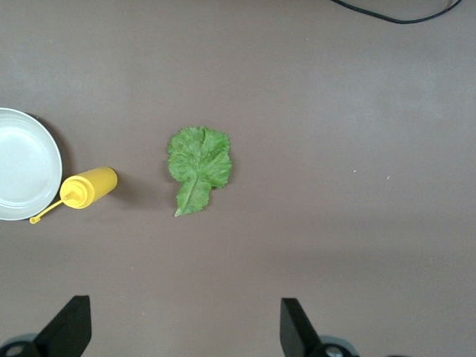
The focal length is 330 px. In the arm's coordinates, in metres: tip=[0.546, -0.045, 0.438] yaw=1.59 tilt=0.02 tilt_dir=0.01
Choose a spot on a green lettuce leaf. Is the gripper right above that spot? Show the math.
Green lettuce leaf: at (200, 165)
Where the gripper would land: (201, 190)
Error right in the image: about -0.001 m
Error up in the image: about 0.044 m
Image right, in the arm's axes = (cos(yaw), sin(yaw)) = (cos(1.59), sin(1.59)) = (-0.019, 1.000)
Image up, in the arm's axes = (-sin(yaw), cos(yaw)) = (-1.000, -0.019)
Move = error right * image right + error up * image up = -0.001 * (-0.019, 1.000) + 0.044 * (-1.000, -0.019) = (-0.044, -0.002) m
Target = tip + move = (0.546, -0.045) + (-0.044, -0.002) = (0.502, -0.047) m
Distance to move = sqrt((-0.044)^2 + (-0.002)^2) = 0.044 m
Lined up (within 0.02 m)? 0.044 >= 0.02, so no
